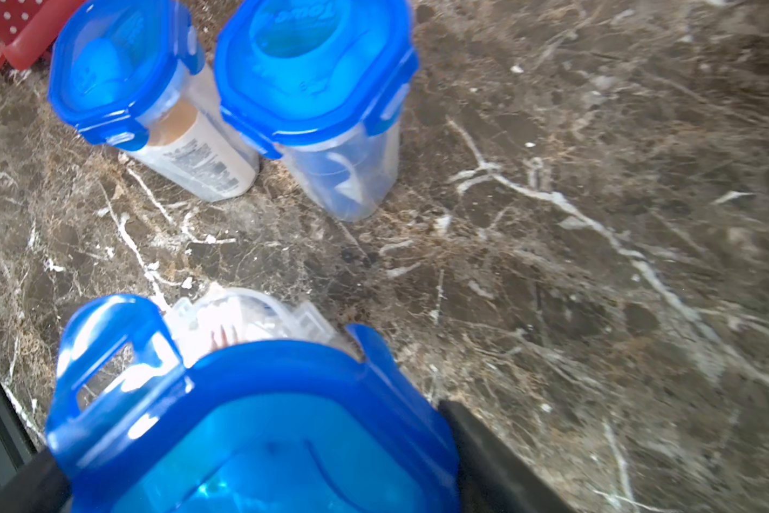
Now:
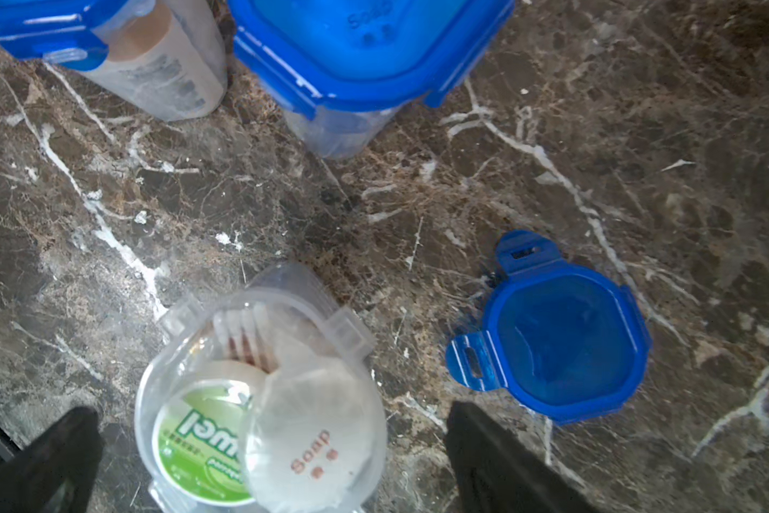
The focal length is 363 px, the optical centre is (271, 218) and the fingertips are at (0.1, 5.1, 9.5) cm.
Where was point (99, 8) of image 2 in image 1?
[139, 103]
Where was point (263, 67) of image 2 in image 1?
[239, 124]
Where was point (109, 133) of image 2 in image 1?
[168, 216]
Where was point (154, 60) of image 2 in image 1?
[187, 144]
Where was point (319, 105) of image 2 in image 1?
[276, 143]
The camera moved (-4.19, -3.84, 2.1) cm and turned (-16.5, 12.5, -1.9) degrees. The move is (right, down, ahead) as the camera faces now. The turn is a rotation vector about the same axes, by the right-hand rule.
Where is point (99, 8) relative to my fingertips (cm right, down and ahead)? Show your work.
Match in image 1: (139, 103)
Lens distortion: small
Corrected for the turn = (139, 103) rotated by (16.5, -12.5, 1.9) degrees = (14, -61)
Parallax in x = 14 - 99 = -85 px
Pixels from centre = 14 - 271 = -257 px
Depth = (focal length * move right - pixels from centre * move ahead) / parallax = (363 * (-4.19) - (-257) * 2.1) / (-85) = (-1520.97 - (-539.7)) / (-85) = -981.27 / (-85) = 11.5 cm
Right of the camera: about -5.5 cm
Down from the camera: about -6.2 cm
Offset = (right, down, depth) - fingertips = (-5.5, -6.2, 11.5) - (0.1, 5.1, 9.5) = (-5.6, -11.3, 2.0) cm
Between the fingers? no
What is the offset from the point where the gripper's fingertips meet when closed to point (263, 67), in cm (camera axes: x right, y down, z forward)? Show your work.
Match in image 1: (239, 124)
Lens distortion: small
Corrected for the turn = (239, 124) rotated by (16.5, -12.5, 1.9) degrees = (151, -11)
Parallax in x = 151 - 263 = -112 px
Pixels from centre = 151 - 271 = -120 px
Depth = (focal length * move right - pixels from centre * move ahead) / parallax = (363 * (-4.19) - (-120) * 2.1) / (-112) = (-1520.97 - (-252)) / (-112) = -1268.97 / (-112) = 11.3 cm
Right of the camera: about -0.3 cm
Down from the camera: about -4.4 cm
Offset = (right, down, depth) - fingertips = (-0.3, -4.4, 11.3) - (0.1, 5.1, 9.5) = (-0.4, -9.5, 1.8) cm
Between the fingers? no
